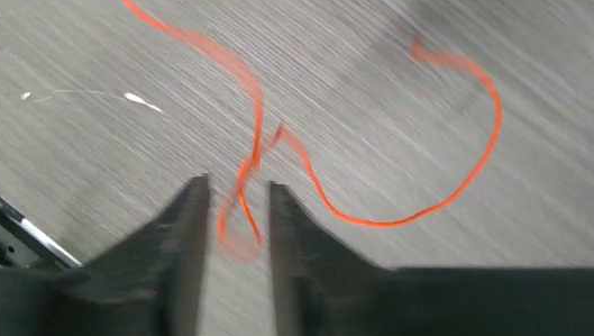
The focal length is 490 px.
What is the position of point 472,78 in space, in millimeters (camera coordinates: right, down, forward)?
(87, -45, 250)

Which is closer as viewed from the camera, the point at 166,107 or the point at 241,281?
the point at 166,107

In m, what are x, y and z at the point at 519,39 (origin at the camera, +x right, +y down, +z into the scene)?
(0.105, -0.061, 0.238)

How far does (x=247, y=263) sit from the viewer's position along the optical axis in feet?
1.092

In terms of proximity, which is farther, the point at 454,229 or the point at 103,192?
the point at 103,192

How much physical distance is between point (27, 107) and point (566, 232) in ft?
1.112

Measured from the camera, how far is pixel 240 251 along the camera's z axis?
0.329 metres

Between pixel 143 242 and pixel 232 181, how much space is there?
213 mm

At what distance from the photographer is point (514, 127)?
257mm

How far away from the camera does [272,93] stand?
10.81 inches

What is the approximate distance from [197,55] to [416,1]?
122 mm

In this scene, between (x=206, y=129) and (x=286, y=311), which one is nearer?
(x=286, y=311)

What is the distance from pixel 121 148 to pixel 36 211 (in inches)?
4.10

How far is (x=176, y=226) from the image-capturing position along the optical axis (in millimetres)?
103

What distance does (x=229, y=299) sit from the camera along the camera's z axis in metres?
0.351

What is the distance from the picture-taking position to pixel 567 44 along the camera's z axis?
0.235 m

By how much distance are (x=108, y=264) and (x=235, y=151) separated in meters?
0.217

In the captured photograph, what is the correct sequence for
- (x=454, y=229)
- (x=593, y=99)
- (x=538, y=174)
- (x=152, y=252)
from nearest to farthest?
(x=152, y=252), (x=593, y=99), (x=538, y=174), (x=454, y=229)

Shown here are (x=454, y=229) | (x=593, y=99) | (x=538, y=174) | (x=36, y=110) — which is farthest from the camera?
(x=36, y=110)

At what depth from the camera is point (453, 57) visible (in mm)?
247

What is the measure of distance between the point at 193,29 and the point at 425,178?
0.505ft

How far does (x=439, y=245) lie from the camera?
29.6 centimetres

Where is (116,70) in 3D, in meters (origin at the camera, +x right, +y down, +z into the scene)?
(-0.112, -0.060, 0.288)
